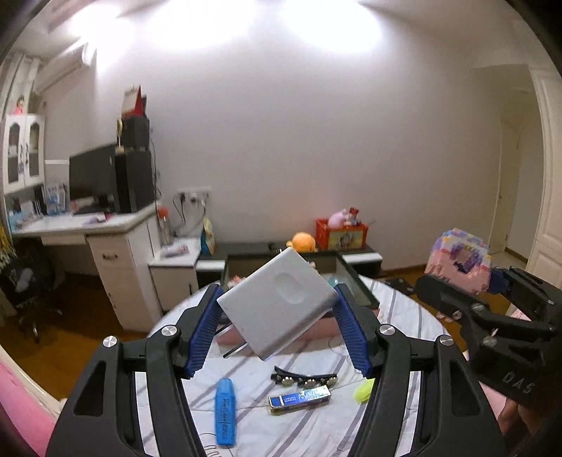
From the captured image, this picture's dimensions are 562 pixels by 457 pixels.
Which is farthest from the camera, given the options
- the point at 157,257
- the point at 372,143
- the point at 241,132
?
the point at 372,143

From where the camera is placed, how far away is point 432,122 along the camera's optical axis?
1.386 meters

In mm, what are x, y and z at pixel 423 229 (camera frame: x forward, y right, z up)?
(1709, 1403, 19)

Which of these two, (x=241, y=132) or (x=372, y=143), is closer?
(x=241, y=132)

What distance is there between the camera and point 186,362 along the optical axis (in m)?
0.063

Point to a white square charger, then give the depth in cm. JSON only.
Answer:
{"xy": [279, 307], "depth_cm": 9.7}

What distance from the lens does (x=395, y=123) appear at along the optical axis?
4.499ft

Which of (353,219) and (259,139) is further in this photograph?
(353,219)

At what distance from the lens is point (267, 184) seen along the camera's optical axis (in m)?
1.423

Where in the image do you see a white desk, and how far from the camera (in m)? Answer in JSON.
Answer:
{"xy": [104, 242], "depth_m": 0.864}

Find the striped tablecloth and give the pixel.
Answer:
(316,428)

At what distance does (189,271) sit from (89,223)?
67.7 cm

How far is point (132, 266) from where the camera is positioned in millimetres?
935

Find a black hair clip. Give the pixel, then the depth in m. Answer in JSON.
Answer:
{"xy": [304, 378], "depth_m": 0.243}

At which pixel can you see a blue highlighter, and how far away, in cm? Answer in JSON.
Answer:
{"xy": [224, 411], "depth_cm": 18.7}

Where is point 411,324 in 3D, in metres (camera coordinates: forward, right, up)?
(0.326, 0.260, -0.179)

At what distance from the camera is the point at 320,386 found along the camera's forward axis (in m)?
0.234

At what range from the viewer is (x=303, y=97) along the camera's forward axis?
1255mm

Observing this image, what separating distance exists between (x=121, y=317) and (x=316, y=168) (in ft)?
5.373

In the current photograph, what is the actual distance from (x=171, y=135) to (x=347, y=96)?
4.144 ft

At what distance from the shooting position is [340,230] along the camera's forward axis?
4.442 feet

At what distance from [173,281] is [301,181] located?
1040mm
